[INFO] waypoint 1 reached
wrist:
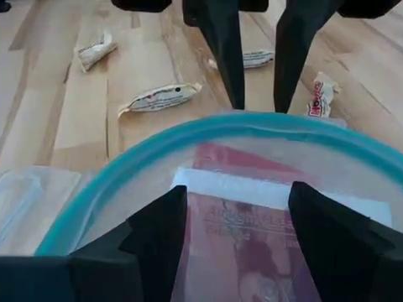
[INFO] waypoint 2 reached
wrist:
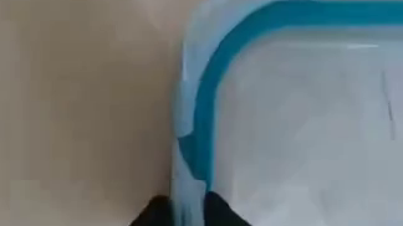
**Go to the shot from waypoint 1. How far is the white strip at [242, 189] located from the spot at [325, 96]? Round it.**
0.17 meters

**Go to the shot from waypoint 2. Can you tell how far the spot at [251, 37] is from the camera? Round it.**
0.11 meters

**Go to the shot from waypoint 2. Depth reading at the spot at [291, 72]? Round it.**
0.11 meters

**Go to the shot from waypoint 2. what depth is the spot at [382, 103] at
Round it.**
0.12 meters

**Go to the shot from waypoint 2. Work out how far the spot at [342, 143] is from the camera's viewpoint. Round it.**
0.12 meters

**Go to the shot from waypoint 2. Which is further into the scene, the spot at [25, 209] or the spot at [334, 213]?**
The spot at [334, 213]

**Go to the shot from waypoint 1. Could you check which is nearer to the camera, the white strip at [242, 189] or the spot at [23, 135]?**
The white strip at [242, 189]

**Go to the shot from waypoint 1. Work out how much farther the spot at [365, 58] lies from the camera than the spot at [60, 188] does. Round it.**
0.09 meters

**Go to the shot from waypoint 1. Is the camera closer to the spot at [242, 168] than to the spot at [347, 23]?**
Yes

